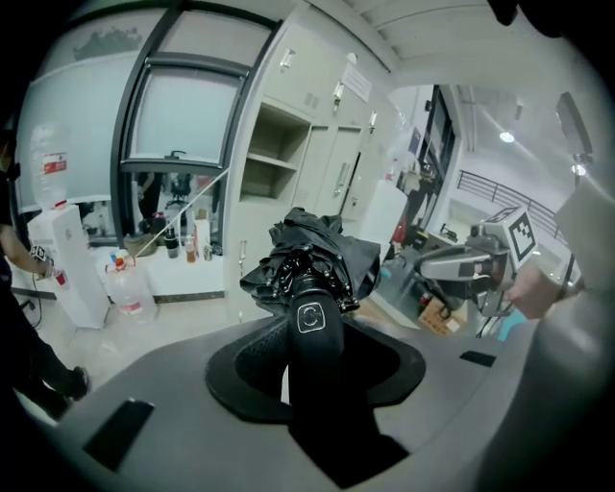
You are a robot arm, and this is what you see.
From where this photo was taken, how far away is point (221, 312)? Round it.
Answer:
106 cm
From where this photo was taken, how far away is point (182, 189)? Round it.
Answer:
92 cm
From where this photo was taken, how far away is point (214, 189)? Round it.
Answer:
108 cm
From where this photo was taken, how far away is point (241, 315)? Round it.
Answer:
85 cm
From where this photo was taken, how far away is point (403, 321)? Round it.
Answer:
115 cm
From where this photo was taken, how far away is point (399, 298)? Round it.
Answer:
144 cm
